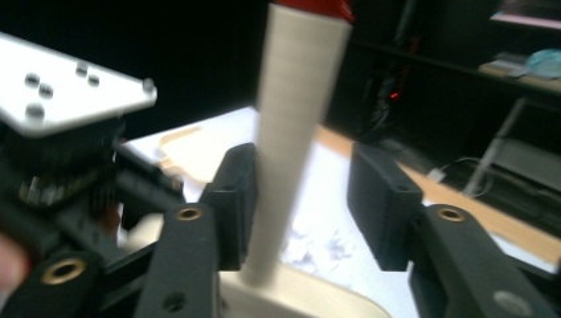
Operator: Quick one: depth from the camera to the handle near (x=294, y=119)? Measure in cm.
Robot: 7.9 cm.
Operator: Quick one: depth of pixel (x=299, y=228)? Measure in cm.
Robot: 37.2 cm.
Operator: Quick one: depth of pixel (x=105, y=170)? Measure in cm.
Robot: 16.5 cm.
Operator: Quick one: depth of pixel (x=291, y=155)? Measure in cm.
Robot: 8.5 cm.
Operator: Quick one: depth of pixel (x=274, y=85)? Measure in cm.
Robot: 7.7 cm.
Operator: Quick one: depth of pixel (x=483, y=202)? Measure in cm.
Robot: 139.7 cm.
